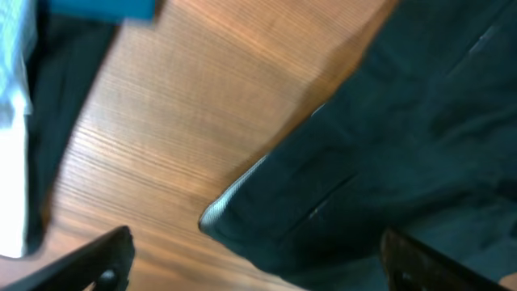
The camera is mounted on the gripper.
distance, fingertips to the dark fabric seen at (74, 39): 19.0 centimetres
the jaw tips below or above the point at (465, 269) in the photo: above
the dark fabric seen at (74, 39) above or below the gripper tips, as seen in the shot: above
